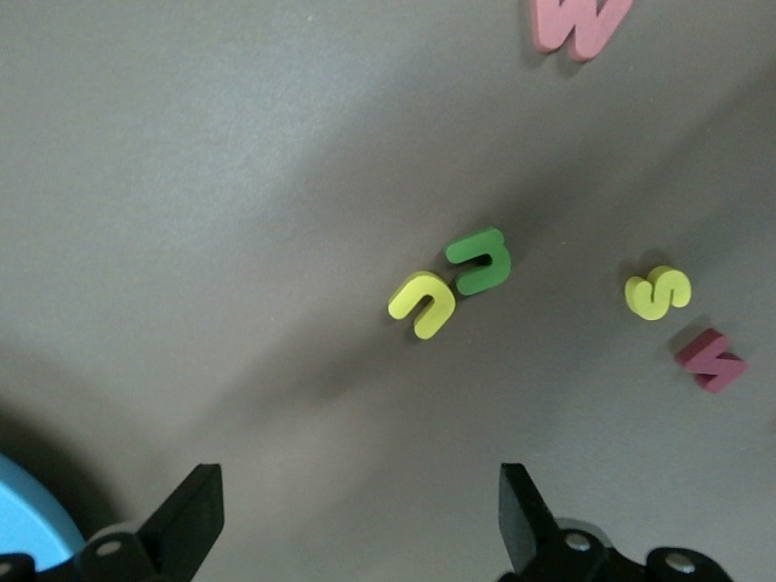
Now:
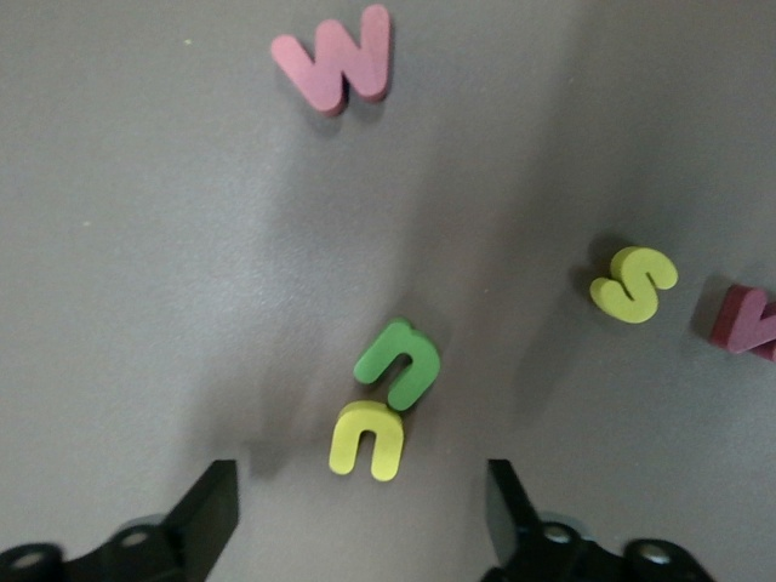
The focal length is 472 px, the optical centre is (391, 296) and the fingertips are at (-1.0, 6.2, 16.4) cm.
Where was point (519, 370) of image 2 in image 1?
[550, 310]
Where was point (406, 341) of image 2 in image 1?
[496, 247]
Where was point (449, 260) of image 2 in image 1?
[553, 208]
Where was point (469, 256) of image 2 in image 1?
[568, 213]
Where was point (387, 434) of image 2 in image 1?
[441, 306]
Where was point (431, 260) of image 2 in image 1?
[542, 201]
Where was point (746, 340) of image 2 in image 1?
[699, 366]
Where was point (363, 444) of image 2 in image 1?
[420, 305]
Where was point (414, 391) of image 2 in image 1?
[478, 285]
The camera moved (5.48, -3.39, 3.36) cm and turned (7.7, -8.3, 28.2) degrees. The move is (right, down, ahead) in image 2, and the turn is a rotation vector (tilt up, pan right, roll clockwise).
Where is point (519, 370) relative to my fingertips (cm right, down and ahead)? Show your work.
In image 1: (550, 310)
Lens distortion: small
With the camera's turn undone = (550, 310) rotated by (-7.7, 8.3, -28.2) degrees = (631, 275)
Shift in x = 631 - 519 = 112 px
Pixels from centre = 631 - 391 = 240 px
Depth = (focal length * move right - pixels from centre * move ahead) / shift = (472 * 5.48 - 240 * 3.36) / 112 = (2586.56 - 806.4) / 112 = 1780.16 / 112 = 15.9 cm
Right of the camera = (x - centre x) * depth / focal length = (519 - 391) * 15.9 / 472 = 4.3 cm
Down from the camera = (y - centre y) * depth / focal length = (370 - 296) * 15.9 / 472 = 2.5 cm
From the fingertips = (right, down, depth) - fingertips = (4.3, 2.5, 15.9) - (-1.0, 6.2, 16.4) = (5.3, -3.7, -0.5) cm
Between the fingers? no
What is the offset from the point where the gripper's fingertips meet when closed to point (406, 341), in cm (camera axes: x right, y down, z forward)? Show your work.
In image 1: (496, 247)
Lens distortion: small
With the camera's turn undone = (496, 247) rotated by (-7.7, 8.3, -28.2) degrees = (544, 246)
Shift in x = 544 - 406 = 138 px
Pixels from centre = 544 - 391 = 153 px
Depth = (focal length * move right - pixels from centre * move ahead) / shift = (472 * 5.48 - 153 * 3.36) / 138 = (2586.56 - 514.08) / 138 = 2072.48 / 138 = 15.0 cm
Right of the camera = (x - centre x) * depth / focal length = (406 - 391) * 15.0 / 472 = 0.5 cm
Down from the camera = (y - centre y) * depth / focal length = (341 - 296) * 15.0 / 472 = 1.4 cm
From the fingertips = (right, down, depth) - fingertips = (0.5, 1.4, 15.0) - (-1.0, 6.2, 16.4) = (1.5, -4.8, -1.4) cm
Between the fingers? no
